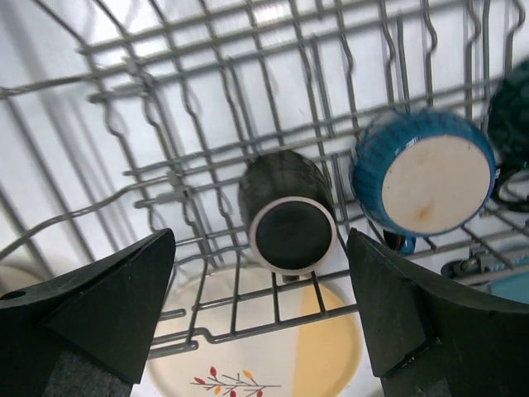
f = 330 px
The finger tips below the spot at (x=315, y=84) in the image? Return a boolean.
True.
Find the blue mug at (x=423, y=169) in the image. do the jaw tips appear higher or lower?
Lower.
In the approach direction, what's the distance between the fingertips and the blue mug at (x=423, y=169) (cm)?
5.1 centimeters.
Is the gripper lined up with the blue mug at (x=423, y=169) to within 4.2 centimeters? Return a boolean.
False
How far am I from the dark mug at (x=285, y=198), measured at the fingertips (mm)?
33 millimeters.
